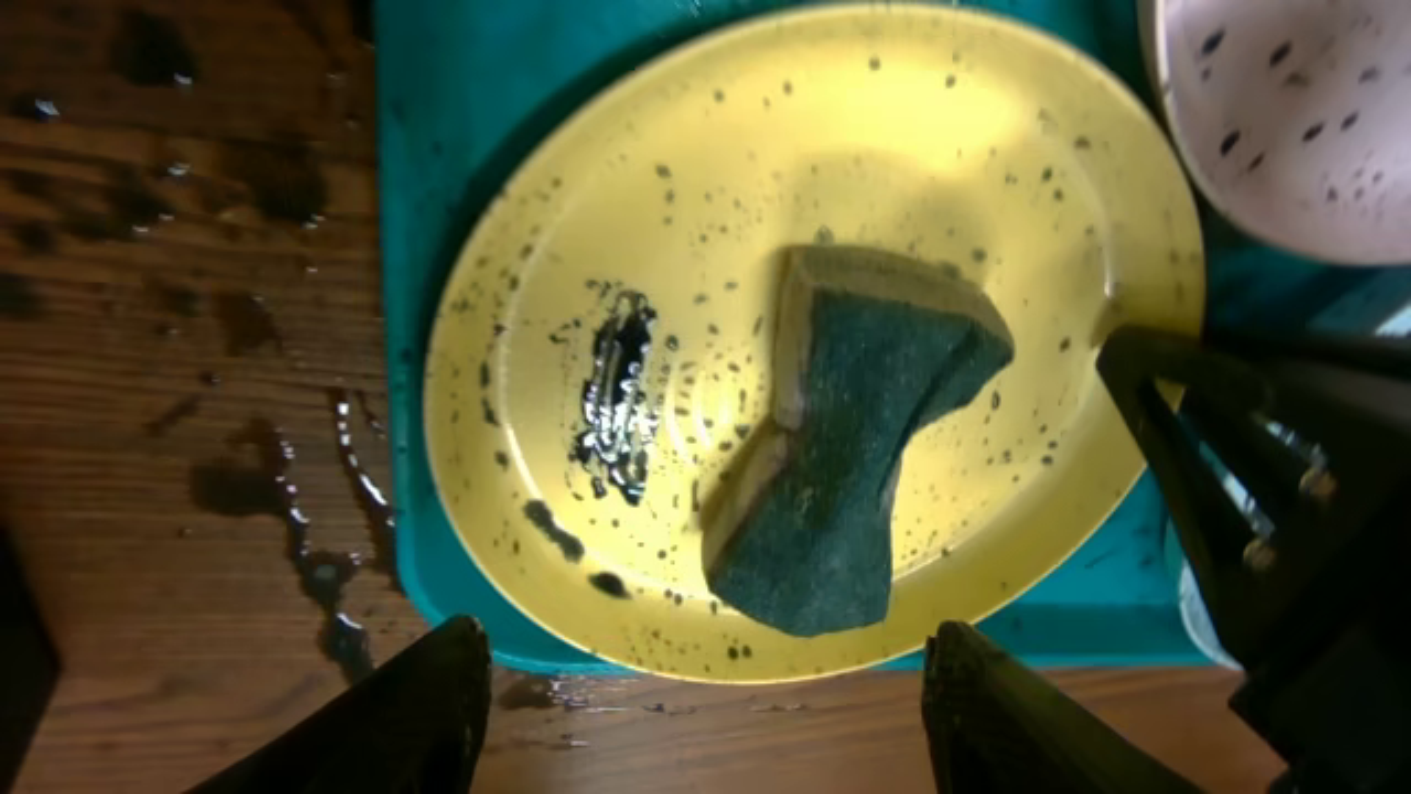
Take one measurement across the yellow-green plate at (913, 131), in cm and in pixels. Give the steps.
Real size ≈ 17.6 cm
Opposite edges: (448, 512), (1178, 170)
Size in the image = √((1178 - 448)² + (512 - 170)²) = 806 px
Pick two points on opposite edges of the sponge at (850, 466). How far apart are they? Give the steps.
Real size ≈ 9.5 cm
Opposite edges: (800, 634), (913, 261)
Size in the image = √((913 - 800)² + (634 - 261)²) = 390 px
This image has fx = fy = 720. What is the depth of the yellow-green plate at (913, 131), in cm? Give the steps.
Distance from the camera = focal length · real size / size in the image = 720 · 17.6 / 806 = 15.7 cm
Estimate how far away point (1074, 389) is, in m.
0.20
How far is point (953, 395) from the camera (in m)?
0.16
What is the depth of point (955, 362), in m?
0.15
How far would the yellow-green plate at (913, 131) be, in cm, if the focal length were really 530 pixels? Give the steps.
Distance from the camera = focal length · real size / size in the image = 530 · 17.6 / 806 = 11.6 cm
